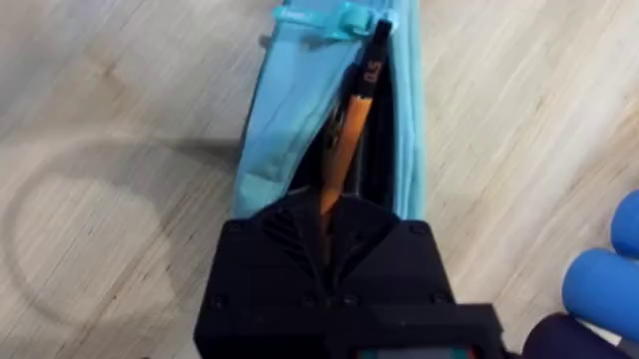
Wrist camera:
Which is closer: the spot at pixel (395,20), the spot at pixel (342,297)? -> the spot at pixel (342,297)
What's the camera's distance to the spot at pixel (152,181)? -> 22.9 cm
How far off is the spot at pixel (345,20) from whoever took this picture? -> 18.8 cm
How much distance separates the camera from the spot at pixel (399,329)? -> 11.0 cm
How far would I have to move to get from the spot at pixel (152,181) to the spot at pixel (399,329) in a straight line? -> 18.2 cm
